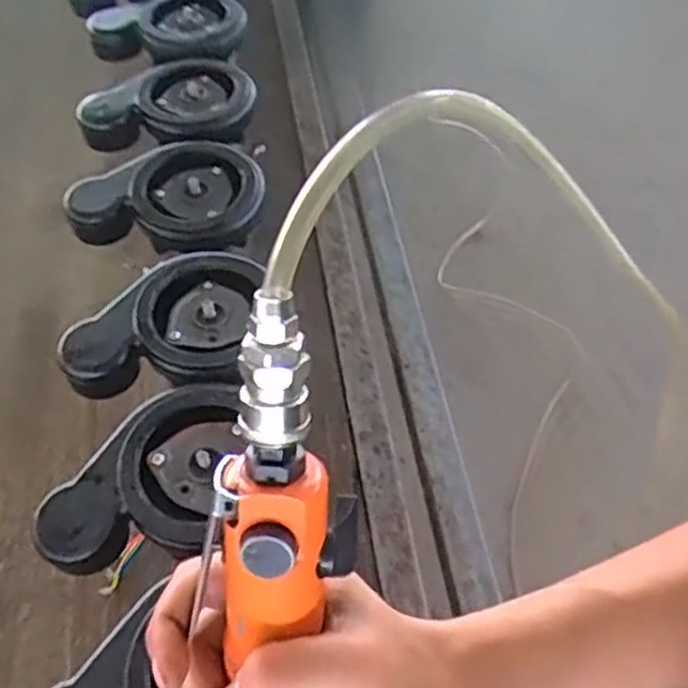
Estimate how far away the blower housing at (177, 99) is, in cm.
73.1
